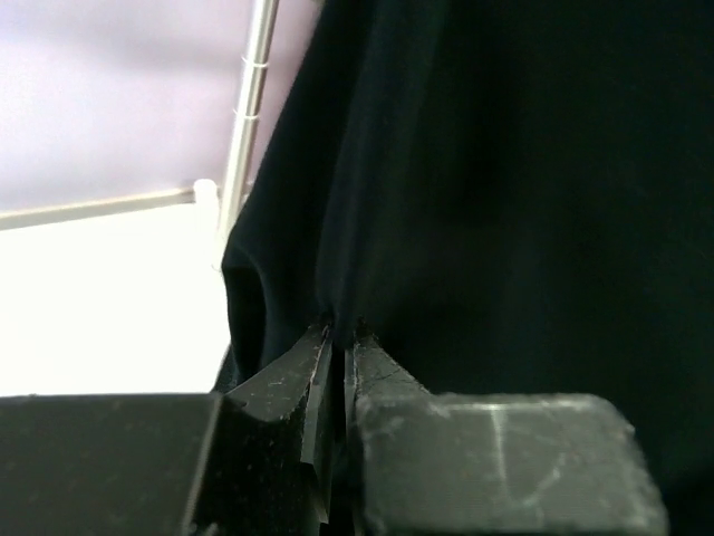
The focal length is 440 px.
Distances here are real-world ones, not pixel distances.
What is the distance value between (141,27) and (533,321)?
0.536 meters

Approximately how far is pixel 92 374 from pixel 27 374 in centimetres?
5.6

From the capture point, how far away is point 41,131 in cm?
51.0

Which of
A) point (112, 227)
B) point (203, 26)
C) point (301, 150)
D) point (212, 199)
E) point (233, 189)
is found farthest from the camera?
point (212, 199)

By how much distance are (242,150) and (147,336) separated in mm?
242

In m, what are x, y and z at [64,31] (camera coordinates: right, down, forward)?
(-0.309, -0.253, 0.451)

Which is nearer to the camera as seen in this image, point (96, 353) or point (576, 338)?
point (576, 338)

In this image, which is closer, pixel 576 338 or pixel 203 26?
pixel 576 338

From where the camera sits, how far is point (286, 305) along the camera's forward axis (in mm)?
154

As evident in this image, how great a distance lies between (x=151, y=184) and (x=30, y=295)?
0.758ft

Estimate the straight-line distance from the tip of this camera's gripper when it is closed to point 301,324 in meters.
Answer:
0.016

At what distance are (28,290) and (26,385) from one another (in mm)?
120

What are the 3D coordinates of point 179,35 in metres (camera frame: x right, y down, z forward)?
(-0.215, -0.284, 0.513)

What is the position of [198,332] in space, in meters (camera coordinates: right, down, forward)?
(-0.192, 0.068, 0.514)

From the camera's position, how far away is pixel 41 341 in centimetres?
45.5

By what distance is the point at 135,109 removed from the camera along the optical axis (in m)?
0.550

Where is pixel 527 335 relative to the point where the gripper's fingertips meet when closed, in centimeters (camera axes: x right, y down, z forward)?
(7.0, 0.7, 1.7)

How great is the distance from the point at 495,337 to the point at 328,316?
7.1 centimetres

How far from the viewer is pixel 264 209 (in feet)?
0.468

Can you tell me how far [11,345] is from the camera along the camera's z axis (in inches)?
17.44

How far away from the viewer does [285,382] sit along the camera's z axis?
0.085m

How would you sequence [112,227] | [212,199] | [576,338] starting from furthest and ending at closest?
[212,199], [112,227], [576,338]

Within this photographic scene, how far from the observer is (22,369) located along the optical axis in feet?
1.416

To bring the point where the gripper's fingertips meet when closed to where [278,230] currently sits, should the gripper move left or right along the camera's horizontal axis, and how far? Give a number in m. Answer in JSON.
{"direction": "left", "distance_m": 0.021}

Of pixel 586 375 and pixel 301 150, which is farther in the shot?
pixel 586 375

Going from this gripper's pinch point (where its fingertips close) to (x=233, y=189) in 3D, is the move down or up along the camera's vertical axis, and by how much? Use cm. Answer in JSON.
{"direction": "up", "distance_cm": 10.3}

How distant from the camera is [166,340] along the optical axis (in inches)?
19.57
